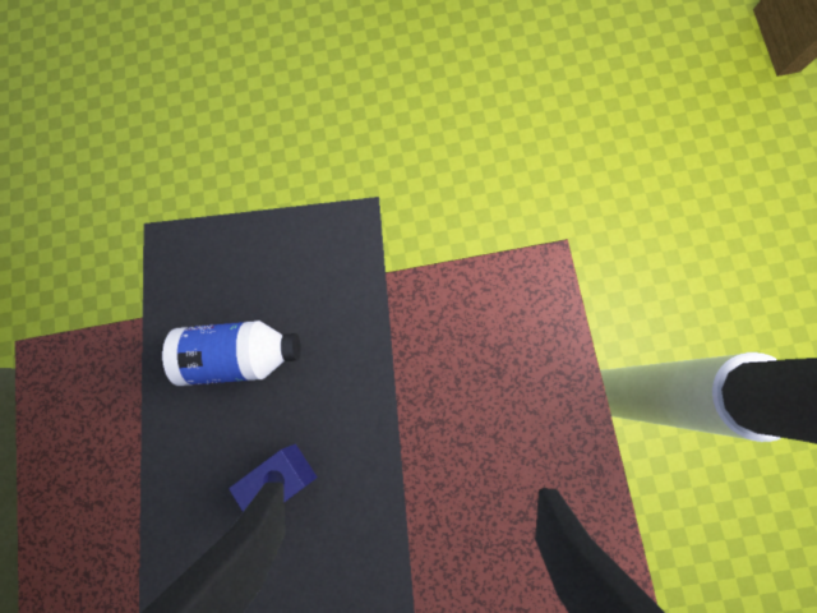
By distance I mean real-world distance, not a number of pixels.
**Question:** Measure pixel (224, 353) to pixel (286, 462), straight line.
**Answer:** 13 cm

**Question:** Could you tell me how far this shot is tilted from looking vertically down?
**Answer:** 11°

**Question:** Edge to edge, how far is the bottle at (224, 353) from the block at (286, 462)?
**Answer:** 8 cm

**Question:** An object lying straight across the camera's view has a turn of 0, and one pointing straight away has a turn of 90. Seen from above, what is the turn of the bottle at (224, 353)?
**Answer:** 4°

